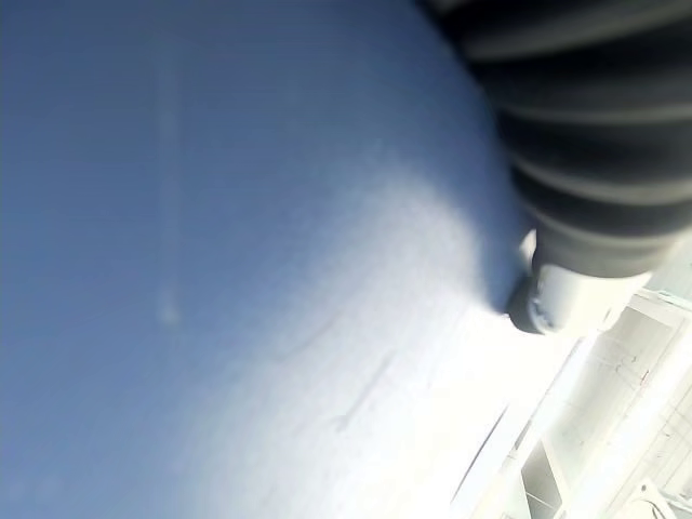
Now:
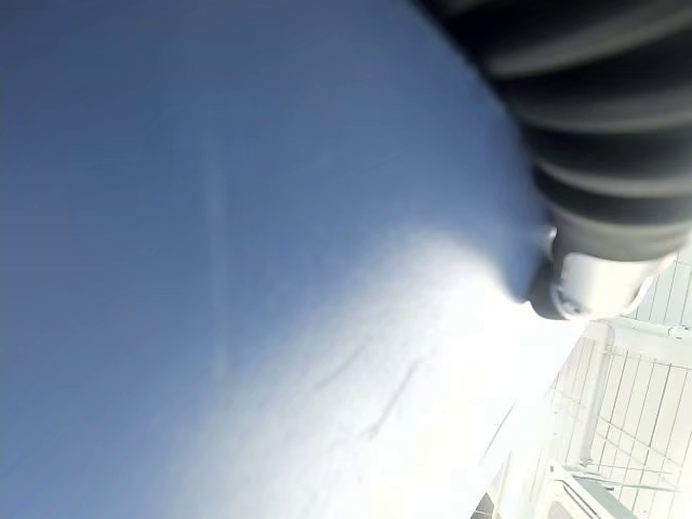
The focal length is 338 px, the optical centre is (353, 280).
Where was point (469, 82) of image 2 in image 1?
moved
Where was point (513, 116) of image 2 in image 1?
on the gripper
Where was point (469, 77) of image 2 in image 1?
moved
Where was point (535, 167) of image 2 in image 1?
on the gripper
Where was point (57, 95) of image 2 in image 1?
out of view
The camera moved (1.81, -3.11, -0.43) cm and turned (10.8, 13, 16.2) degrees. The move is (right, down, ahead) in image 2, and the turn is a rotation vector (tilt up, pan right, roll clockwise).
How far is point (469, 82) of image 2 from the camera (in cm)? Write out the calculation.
In image 1: it moved, so can't triangulate
Depth ≈ 7.4 cm
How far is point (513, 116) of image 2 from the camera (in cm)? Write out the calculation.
In image 1: it moves with the camera, so can't triangulate
Depth ≈ 8.3 cm
